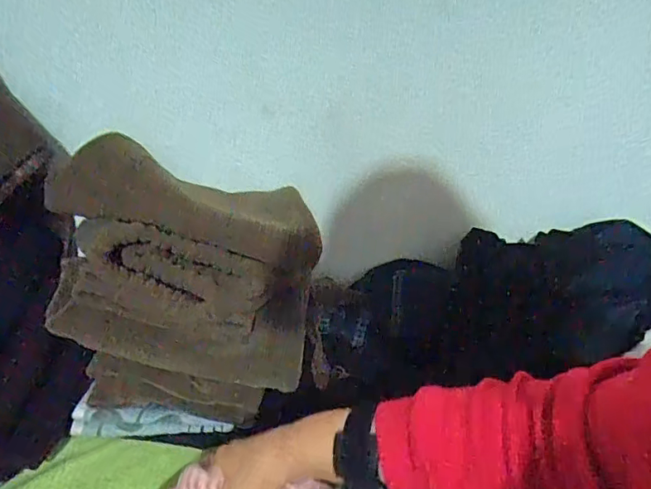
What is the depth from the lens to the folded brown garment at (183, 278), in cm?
54.0
